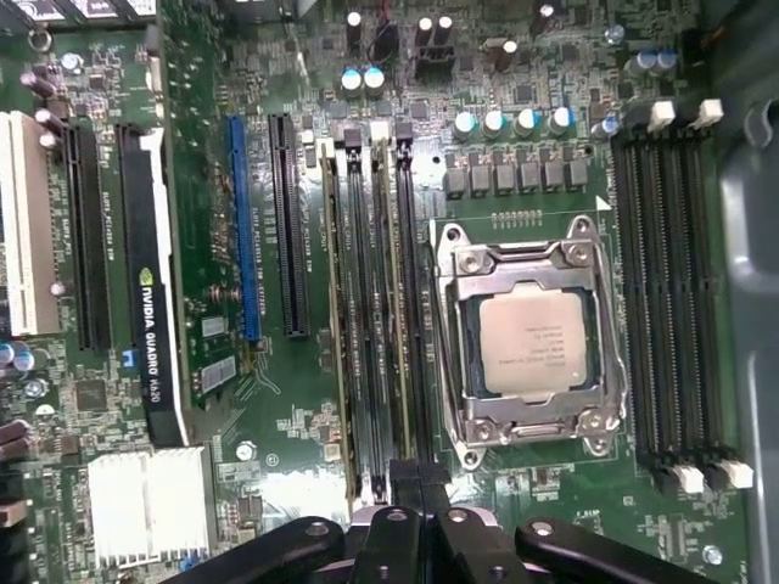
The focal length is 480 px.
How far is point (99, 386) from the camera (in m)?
0.197
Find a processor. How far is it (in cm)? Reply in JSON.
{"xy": [532, 344], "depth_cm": 19.8}
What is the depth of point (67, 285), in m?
0.193
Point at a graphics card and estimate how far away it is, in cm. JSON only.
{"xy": [152, 292], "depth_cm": 13.0}
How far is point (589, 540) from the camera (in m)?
0.103
